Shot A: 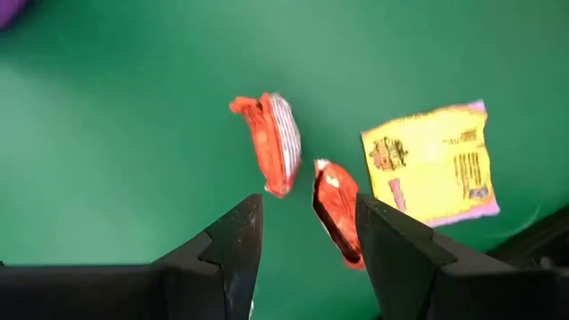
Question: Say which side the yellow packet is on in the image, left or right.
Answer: Right

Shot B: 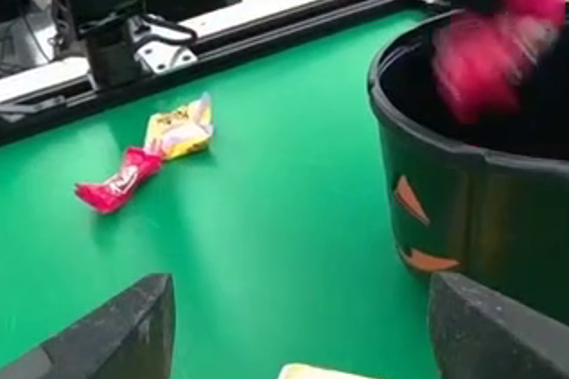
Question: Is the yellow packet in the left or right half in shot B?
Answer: Left

